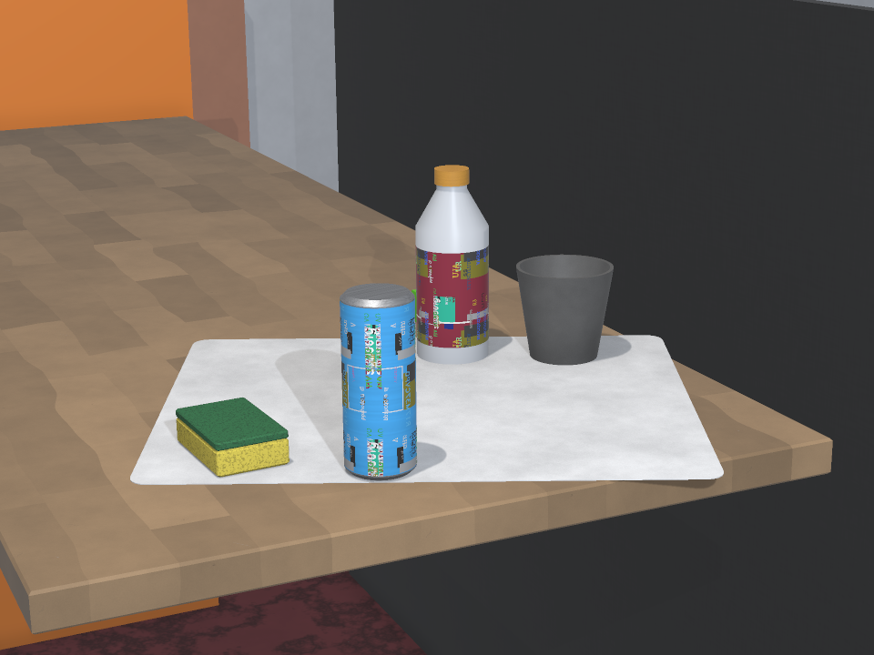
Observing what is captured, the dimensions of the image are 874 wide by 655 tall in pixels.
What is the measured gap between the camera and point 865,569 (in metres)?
1.666

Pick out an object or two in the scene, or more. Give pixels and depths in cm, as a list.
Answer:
- can (379,380): 113.5 cm
- cup (564,306): 138.7 cm

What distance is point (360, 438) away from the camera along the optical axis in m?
1.151

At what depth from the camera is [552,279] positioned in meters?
1.379

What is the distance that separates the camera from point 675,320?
193.5 centimetres

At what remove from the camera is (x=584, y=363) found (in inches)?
55.75

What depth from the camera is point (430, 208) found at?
1.398 metres

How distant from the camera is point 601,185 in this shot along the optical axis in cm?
205.2

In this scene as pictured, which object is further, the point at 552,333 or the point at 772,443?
the point at 552,333

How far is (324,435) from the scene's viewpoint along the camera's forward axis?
4.103 ft

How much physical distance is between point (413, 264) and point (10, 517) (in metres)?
0.730

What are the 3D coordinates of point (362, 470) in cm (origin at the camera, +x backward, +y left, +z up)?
(-115.7, 5.3, -10.2)

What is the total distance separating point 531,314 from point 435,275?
90 mm

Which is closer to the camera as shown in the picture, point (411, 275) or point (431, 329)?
point (431, 329)

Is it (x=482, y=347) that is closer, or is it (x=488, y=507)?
(x=488, y=507)

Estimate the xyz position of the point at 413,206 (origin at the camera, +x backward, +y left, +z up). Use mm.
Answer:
(-2602, 37, 193)

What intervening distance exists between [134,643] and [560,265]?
5.414 feet

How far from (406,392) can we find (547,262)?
1.133 feet
